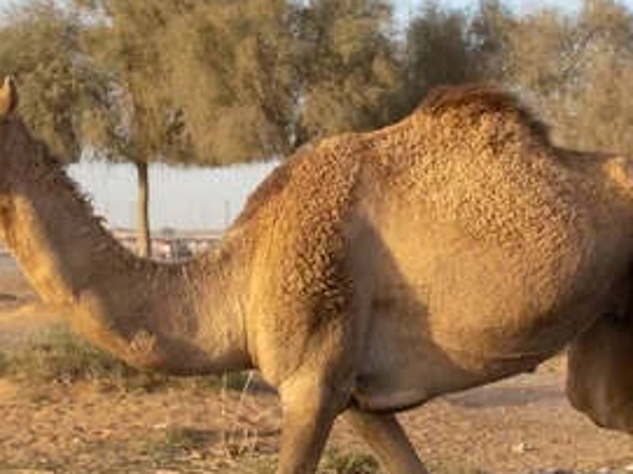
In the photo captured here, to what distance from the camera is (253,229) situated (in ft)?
18.7

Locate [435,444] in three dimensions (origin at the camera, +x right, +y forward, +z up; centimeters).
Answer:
(120, 1538, -209)

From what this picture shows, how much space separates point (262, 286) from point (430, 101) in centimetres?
110

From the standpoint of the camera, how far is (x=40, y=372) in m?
17.5

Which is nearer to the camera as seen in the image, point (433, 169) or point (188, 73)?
point (433, 169)

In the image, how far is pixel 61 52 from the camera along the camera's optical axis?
106 feet

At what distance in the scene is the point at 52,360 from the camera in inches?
697

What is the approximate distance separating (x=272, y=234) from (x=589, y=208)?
4.03ft

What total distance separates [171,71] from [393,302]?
1027 inches

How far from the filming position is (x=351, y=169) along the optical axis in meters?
5.72

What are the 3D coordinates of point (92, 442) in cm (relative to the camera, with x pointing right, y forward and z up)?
(-219, 1483, -201)

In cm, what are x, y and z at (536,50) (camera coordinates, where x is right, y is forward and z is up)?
(471, 3318, 401)

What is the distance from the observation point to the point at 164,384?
17.5 m

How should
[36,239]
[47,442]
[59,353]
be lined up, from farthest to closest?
[59,353] > [47,442] > [36,239]

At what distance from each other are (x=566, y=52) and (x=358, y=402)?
29000mm

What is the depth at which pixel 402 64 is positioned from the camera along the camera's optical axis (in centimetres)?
3248

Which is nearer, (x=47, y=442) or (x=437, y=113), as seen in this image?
(x=437, y=113)

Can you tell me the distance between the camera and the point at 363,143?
5866mm

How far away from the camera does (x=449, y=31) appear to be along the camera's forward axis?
33.6 meters

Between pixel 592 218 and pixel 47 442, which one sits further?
pixel 47 442

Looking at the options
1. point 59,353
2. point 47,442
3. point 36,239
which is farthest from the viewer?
point 59,353

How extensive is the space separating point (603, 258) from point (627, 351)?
2.17 ft

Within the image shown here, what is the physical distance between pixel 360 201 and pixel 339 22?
1008 inches
